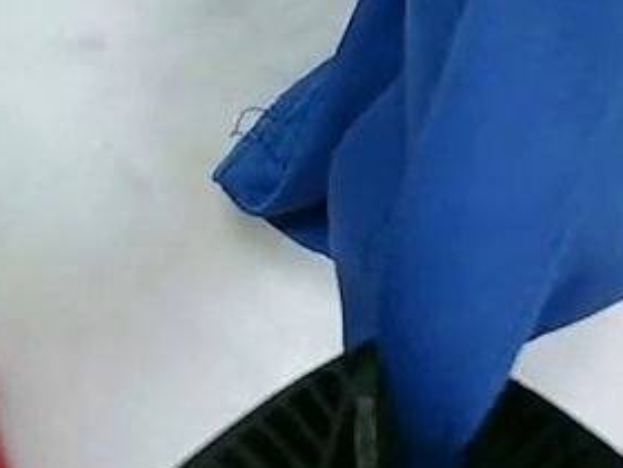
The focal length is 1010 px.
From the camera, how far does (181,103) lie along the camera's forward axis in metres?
0.204

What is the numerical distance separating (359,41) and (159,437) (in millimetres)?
102

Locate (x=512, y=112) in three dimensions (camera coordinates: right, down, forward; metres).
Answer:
(0.022, -0.013, 0.109)

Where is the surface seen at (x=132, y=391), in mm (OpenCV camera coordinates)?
(-38, 34, 228)

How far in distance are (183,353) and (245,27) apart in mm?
71

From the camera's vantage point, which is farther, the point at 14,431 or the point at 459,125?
the point at 14,431

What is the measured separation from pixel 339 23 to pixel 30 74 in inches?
2.51

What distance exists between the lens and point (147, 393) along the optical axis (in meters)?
0.228

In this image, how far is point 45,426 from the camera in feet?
0.777

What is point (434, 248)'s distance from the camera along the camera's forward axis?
0.114 metres

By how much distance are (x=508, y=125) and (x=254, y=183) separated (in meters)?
0.096

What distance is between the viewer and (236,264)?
212 millimetres

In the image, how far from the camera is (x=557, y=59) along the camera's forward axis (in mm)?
107

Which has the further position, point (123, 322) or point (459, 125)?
point (123, 322)

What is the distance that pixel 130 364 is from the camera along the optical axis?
0.226 m

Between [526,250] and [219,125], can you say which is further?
[219,125]

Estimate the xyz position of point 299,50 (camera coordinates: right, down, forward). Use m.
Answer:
(-0.002, -0.035, 0.194)

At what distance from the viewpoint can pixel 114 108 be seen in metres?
0.208

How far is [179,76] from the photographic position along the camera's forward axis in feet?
0.664

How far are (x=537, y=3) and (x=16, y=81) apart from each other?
0.133 m
